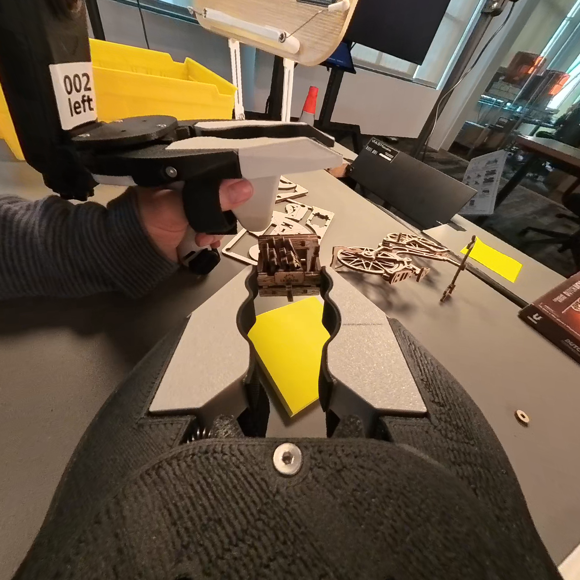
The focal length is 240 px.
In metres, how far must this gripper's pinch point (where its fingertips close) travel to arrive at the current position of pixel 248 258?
0.117

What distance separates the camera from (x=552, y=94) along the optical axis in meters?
3.921

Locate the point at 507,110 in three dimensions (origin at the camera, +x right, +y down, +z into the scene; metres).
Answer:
(3.757, -3.101, 4.195)

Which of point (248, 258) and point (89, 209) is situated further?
point (248, 258)

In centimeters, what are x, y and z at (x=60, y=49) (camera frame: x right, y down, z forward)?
(-11.5, -12.1, 12.2)

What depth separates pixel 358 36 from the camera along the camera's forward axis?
1348 millimetres

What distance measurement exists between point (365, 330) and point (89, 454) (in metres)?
0.083

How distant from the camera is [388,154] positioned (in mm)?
515

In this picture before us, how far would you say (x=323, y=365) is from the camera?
0.249 ft

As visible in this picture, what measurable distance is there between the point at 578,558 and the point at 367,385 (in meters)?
0.193

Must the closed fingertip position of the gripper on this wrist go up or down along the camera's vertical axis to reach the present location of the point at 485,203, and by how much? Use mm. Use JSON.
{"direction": "up", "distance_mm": 635}

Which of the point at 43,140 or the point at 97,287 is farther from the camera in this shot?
the point at 97,287

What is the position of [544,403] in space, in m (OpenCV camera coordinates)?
(0.220, 0.097, 0.210)

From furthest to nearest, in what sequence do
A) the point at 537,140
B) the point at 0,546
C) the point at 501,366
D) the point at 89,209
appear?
the point at 537,140, the point at 501,366, the point at 89,209, the point at 0,546

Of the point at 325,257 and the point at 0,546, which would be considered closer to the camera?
the point at 0,546

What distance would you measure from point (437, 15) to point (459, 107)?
10.967 feet

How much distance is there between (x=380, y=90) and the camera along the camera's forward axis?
338.1 cm

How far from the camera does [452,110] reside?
403.8 cm

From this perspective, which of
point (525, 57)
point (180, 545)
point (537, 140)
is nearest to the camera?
point (180, 545)

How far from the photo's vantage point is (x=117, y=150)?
0.444ft

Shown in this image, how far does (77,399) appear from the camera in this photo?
14.2 cm

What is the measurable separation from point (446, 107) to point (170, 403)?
5.719 metres

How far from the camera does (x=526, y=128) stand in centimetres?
425.5

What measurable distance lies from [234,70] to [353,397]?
638 mm

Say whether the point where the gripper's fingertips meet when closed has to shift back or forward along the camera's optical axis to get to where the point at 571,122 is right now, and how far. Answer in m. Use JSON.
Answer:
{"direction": "forward", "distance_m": 3.724}

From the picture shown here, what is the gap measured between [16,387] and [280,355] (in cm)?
15.6

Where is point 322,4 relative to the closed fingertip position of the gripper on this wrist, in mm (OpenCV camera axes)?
(44, -371, 174)
